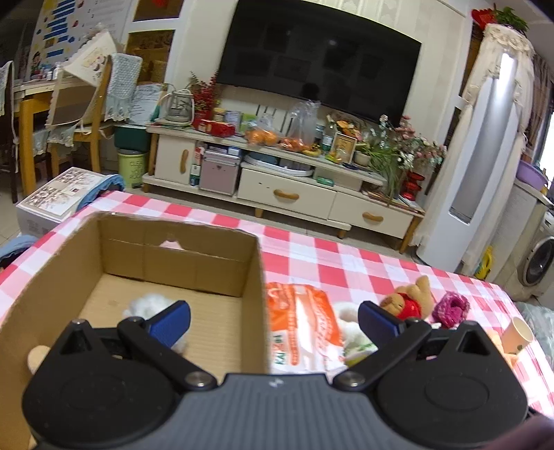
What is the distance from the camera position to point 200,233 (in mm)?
299

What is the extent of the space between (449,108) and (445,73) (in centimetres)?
26.9

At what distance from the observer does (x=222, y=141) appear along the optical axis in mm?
1305

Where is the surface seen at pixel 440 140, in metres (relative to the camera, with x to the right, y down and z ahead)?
(1.161, -0.719, 1.444)

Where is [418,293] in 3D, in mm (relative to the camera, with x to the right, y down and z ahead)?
(214, 76, 341)

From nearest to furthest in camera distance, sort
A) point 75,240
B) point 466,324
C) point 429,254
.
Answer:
point 466,324 → point 75,240 → point 429,254

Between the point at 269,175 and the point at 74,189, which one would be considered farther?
the point at 269,175

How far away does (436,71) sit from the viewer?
121.7cm

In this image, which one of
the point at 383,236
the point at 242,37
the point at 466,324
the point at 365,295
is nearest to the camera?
the point at 466,324

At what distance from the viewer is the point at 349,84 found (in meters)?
1.32

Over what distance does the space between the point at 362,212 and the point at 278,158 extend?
1.909ft

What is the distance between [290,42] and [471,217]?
153.9cm

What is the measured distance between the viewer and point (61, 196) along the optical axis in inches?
17.80

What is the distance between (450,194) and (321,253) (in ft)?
4.24

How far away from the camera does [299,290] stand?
0.28m

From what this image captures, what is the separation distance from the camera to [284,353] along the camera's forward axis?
0.724 ft

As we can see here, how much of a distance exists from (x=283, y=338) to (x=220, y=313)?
12.4 cm

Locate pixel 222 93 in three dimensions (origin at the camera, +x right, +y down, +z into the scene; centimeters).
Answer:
(-34.4, -95.8, 143.3)

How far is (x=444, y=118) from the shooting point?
1368 mm

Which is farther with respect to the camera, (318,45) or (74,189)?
(318,45)

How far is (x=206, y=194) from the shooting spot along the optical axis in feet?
4.76

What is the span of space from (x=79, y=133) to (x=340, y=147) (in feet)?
5.26

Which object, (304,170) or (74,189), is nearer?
(74,189)
